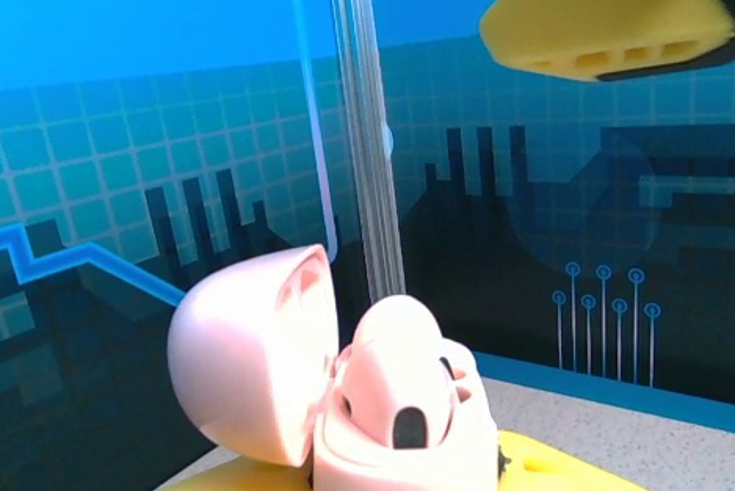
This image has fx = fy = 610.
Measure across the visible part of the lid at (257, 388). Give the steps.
True size ≈ 2.2 cm
Opposite edges: (244, 262), (265, 460)
Apparent size = sqrt((265 - 244)^2 + (460 - 262)^2) = 199 px
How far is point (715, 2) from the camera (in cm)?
15.1
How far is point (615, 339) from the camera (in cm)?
71.9
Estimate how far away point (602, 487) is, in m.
0.067
